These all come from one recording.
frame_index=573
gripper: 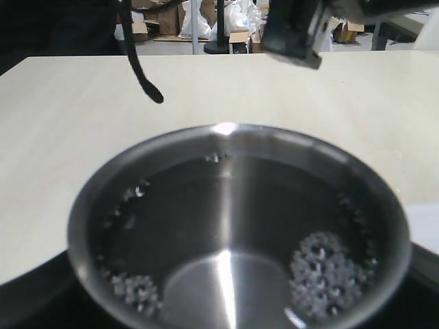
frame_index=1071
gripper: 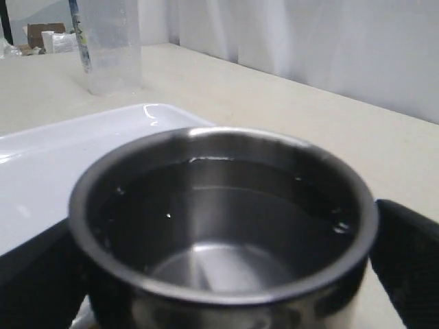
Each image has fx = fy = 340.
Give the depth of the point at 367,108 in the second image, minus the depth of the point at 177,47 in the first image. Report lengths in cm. -277.0 cm
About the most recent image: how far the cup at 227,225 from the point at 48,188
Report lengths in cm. 15.0 cm
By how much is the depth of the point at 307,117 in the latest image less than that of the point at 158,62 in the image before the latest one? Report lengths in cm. 16.2 cm
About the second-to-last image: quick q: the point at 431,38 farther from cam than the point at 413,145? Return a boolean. true
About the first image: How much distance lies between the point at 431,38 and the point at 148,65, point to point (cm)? 44.9 cm
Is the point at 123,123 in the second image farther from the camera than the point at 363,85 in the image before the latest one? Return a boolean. false
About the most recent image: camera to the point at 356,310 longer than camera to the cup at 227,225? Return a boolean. true
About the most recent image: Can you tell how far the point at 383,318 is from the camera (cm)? 14.5 cm
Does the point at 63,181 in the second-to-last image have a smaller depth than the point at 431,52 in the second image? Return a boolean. true
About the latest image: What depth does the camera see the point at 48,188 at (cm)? 22.4 cm
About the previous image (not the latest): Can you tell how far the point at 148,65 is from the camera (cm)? 50.3 cm
